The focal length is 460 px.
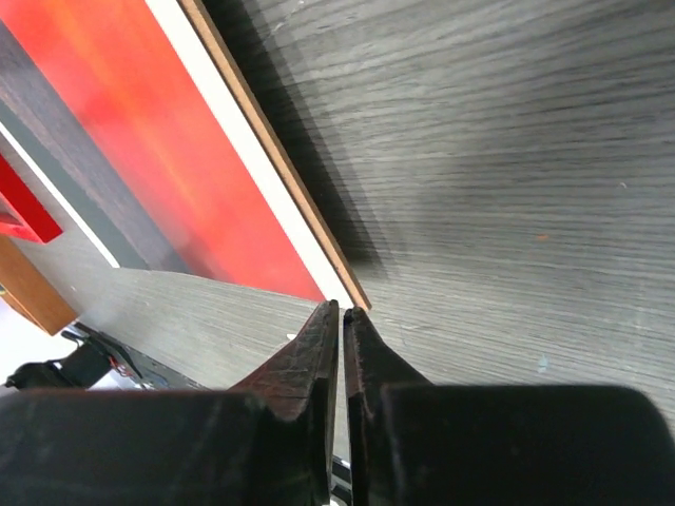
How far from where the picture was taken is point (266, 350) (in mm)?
308

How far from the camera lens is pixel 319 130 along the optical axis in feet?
0.478

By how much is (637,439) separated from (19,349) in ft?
3.764

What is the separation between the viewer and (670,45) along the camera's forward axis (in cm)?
7.9

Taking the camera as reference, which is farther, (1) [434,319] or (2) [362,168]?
(1) [434,319]

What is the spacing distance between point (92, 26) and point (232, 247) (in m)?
0.109

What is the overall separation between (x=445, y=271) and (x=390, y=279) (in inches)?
1.06

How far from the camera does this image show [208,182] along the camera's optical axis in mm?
204

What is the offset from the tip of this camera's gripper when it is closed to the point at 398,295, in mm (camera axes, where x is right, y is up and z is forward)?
(23, 3, 26)

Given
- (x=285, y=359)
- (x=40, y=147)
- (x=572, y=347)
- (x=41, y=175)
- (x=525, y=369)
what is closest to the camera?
(x=285, y=359)

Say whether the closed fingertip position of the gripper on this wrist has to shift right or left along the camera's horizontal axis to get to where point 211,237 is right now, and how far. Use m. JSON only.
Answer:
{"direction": "left", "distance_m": 0.067}

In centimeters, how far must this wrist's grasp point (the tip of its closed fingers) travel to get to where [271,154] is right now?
5.7

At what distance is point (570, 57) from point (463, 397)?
3.29 inches

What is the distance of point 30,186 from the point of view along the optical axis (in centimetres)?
41.1

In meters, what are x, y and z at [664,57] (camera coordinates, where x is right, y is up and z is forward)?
(0.059, 0.035, 0.080)

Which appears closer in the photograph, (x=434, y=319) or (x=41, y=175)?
(x=434, y=319)

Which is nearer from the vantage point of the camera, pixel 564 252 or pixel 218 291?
pixel 564 252

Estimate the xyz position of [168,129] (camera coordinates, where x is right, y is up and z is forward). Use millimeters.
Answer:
(-72, 53, 196)

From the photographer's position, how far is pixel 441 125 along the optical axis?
11.7 cm

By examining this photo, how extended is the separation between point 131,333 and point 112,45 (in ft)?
1.554

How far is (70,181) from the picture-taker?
0.333 metres

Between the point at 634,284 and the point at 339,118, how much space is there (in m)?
0.092

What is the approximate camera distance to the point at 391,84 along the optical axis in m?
0.119

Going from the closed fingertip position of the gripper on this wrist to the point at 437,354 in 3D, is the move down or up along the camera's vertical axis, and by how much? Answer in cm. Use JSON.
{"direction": "down", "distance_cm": 2.1}

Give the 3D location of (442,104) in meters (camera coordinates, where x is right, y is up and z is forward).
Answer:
(0.026, 0.037, 0.113)

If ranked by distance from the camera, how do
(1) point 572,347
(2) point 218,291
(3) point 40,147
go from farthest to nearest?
(3) point 40,147 > (2) point 218,291 > (1) point 572,347

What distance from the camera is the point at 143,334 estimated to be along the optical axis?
53.2 cm
